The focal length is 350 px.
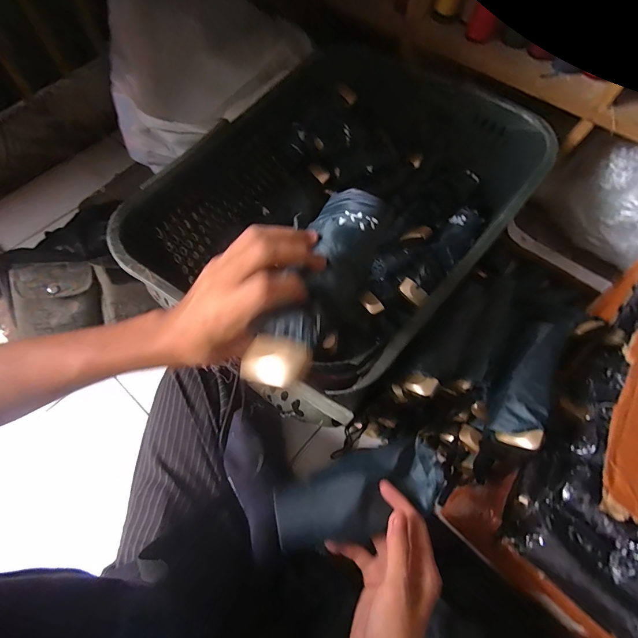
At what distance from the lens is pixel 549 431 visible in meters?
0.481

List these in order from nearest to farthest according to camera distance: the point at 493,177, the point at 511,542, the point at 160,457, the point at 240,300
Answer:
1. the point at 240,300
2. the point at 511,542
3. the point at 160,457
4. the point at 493,177

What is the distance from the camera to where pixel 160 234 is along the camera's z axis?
1.630ft

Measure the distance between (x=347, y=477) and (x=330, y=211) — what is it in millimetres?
246

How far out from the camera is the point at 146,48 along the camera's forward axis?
584 millimetres

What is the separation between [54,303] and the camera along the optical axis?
1.954 ft

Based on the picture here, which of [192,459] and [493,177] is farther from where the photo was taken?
[493,177]

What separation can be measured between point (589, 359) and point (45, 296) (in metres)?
0.883

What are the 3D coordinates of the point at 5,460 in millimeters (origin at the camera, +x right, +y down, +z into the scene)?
(-548, 248, 611)

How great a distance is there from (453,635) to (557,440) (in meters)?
0.267

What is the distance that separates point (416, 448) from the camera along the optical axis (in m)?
0.368

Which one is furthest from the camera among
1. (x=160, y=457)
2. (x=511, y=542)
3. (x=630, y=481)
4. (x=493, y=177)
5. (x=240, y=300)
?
(x=493, y=177)

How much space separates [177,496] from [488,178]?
701 millimetres

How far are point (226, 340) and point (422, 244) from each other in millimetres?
413

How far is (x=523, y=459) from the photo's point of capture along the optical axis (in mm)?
466

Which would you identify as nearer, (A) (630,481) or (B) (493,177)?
(A) (630,481)

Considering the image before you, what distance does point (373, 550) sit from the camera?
1.088ft

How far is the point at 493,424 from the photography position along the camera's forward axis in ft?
1.411

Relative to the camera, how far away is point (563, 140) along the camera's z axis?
0.567 metres

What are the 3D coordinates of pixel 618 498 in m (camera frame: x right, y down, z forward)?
(0.259, 0.155, 0.302)

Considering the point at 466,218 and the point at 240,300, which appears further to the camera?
the point at 466,218

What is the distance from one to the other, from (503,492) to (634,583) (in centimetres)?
13.5

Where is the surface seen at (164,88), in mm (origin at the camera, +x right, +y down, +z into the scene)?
(-261, -390, 591)
